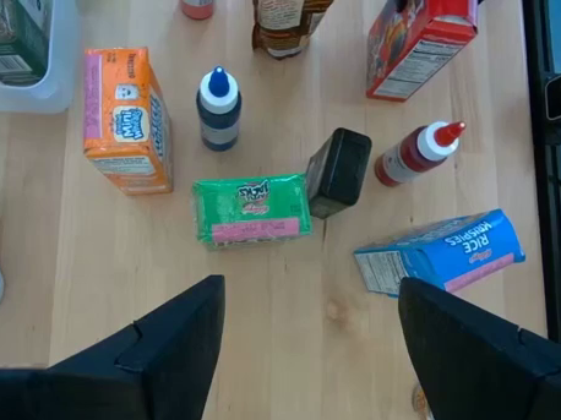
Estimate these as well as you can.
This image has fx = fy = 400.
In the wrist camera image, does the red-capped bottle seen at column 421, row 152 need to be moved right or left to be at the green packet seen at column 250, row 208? left
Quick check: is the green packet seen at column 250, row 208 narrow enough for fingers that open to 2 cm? no
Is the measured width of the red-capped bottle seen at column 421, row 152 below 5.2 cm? yes
